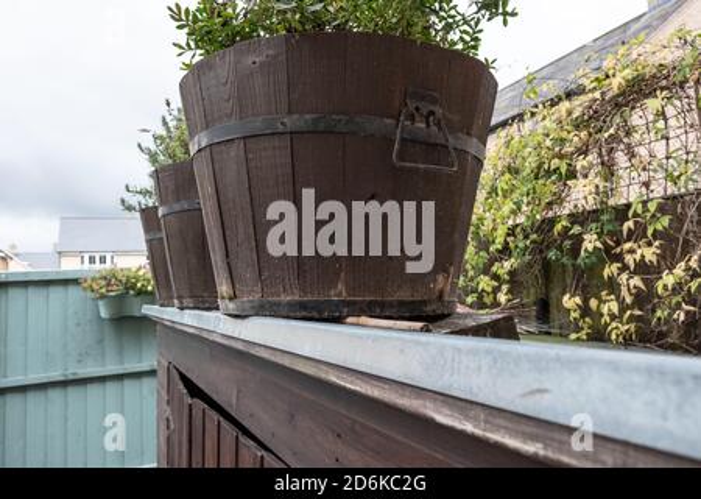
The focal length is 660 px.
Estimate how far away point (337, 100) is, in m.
0.767
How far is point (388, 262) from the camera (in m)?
0.785
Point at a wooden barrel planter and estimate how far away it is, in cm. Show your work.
Location: (340, 158)
Endpoints: (206, 214), (493, 102)
Size in pixels = √((493 - 206)² + (214 - 102)²) = 308 px
Physical size ≈ 37.0 cm
Depth = focal length × physical size / size in pixels = 660 × 37.0 / 308 = 79.3 cm
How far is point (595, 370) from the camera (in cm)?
42.1
